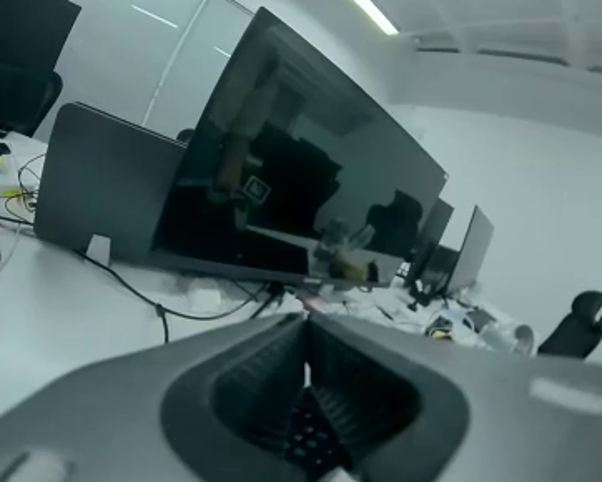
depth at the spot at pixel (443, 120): 2.73 meters.
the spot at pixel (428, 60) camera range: 2.95 meters.
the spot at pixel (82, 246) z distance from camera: 0.37 meters.
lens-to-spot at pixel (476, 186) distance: 2.40 meters.
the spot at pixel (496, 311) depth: 1.33 meters.
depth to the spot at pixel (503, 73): 2.18 meters.
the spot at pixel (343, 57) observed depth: 2.79 meters.
